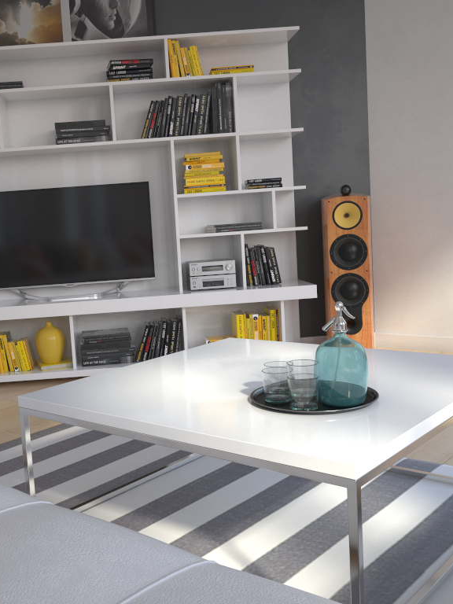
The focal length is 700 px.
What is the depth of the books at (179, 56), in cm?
432.1
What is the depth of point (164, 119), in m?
4.317
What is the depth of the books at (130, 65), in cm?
435.9
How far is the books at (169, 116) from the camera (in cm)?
437.7
